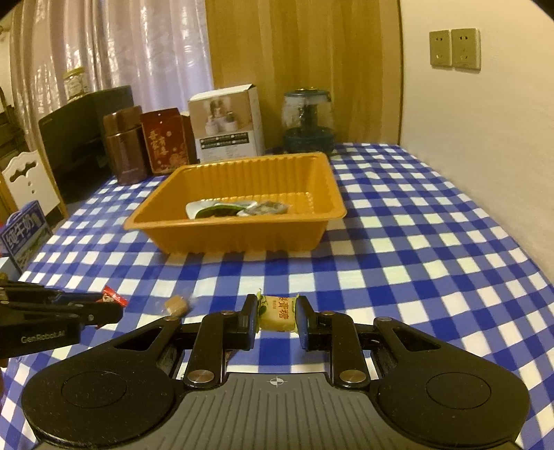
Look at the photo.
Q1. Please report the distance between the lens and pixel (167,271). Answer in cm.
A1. 31.6

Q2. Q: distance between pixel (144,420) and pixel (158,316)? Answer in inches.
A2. 9.6

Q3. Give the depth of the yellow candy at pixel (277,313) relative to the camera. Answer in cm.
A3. 12.9

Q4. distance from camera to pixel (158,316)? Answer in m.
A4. 0.255

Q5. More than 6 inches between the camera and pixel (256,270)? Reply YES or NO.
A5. YES

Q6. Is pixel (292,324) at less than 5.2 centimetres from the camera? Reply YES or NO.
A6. NO

